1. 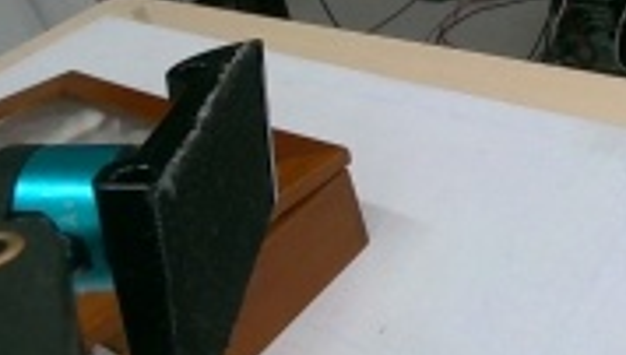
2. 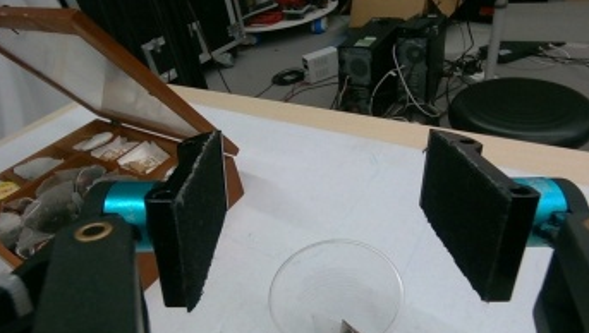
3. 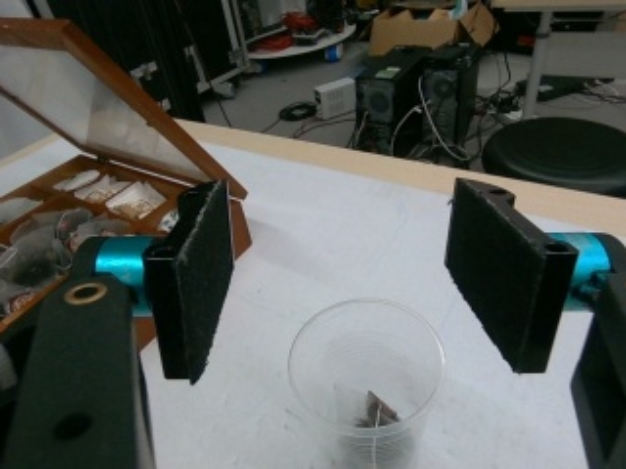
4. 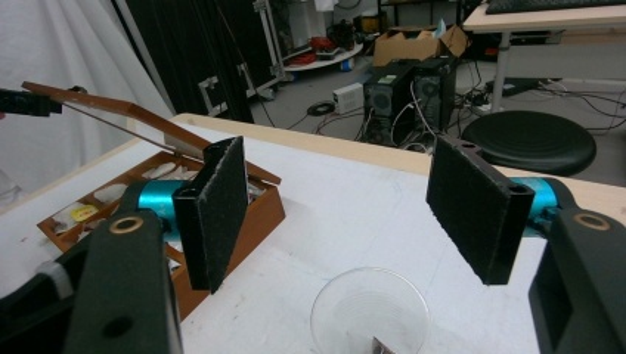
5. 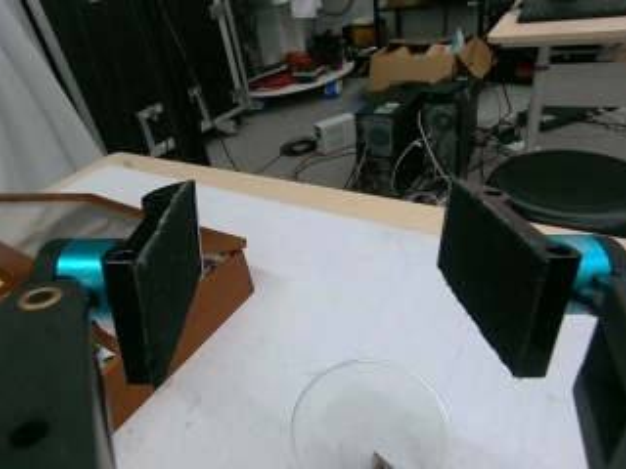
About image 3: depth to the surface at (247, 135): 0.631 metres
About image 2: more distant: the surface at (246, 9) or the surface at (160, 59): The surface at (246, 9)
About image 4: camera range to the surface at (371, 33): 3.201 metres
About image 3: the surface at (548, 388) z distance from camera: 0.267 metres
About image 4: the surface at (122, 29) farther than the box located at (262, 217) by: 1.412 metres
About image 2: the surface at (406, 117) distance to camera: 1.730 metres
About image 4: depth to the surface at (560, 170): 0.758 metres
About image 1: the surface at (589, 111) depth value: 0.478 metres
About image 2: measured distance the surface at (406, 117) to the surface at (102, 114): 1.465 metres
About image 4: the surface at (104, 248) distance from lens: 0.062 metres
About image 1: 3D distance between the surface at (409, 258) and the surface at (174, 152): 0.330 metres
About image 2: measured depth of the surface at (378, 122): 0.520 metres
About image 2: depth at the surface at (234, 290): 0.315 metres
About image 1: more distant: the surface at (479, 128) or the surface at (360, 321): The surface at (479, 128)
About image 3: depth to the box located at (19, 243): 0.368 metres
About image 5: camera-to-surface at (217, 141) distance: 2.627 metres
